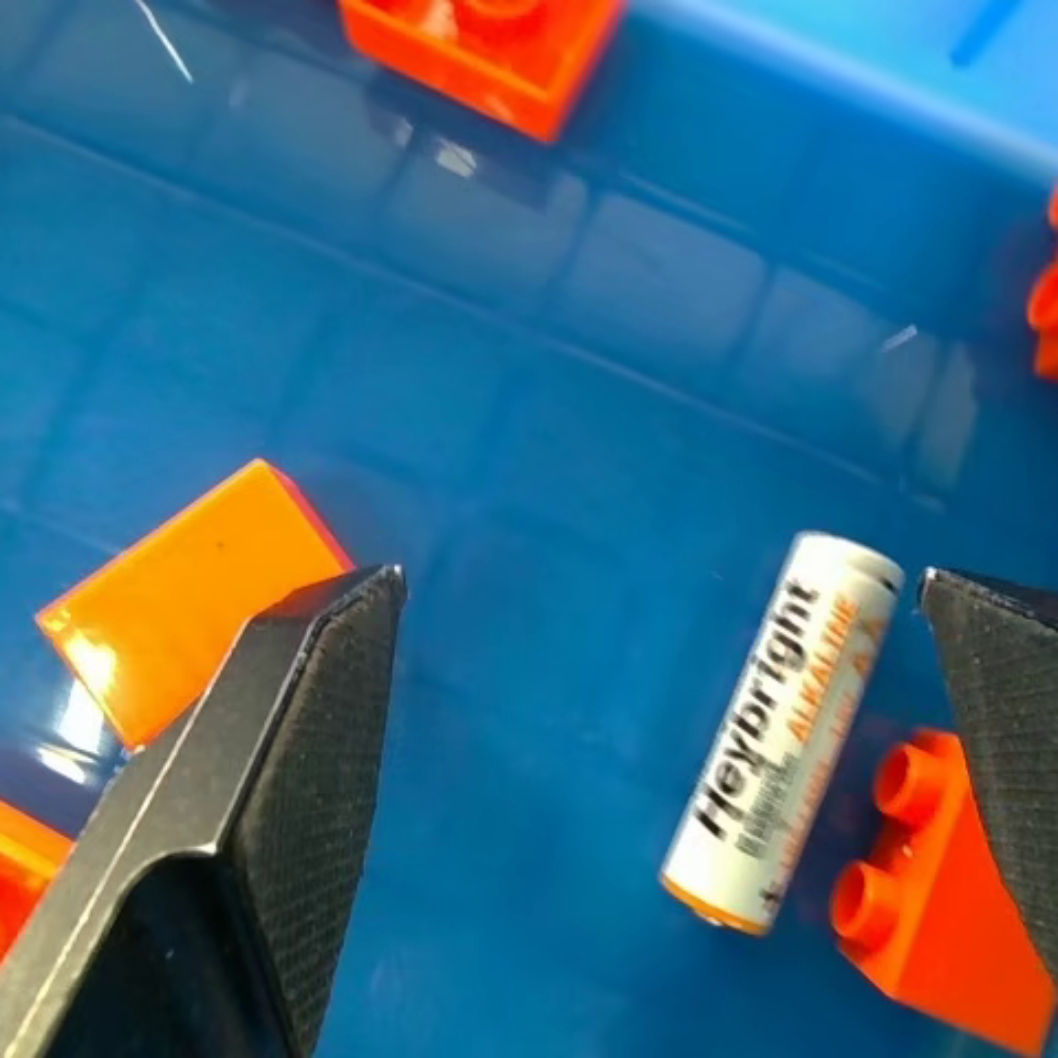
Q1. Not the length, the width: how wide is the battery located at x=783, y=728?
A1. 15 millimeters

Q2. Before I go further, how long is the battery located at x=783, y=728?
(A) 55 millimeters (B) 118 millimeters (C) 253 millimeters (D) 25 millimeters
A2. (A) 55 millimeters

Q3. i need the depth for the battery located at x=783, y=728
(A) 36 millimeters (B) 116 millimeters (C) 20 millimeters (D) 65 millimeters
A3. (B) 116 millimeters

